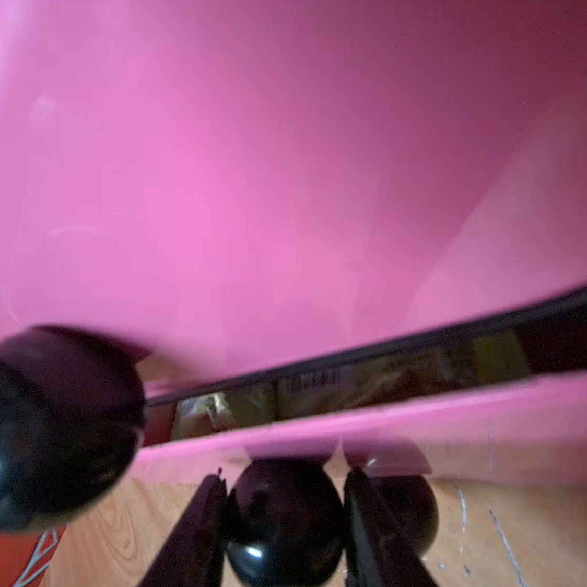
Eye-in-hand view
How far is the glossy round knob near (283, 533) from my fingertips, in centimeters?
2.0 cm.

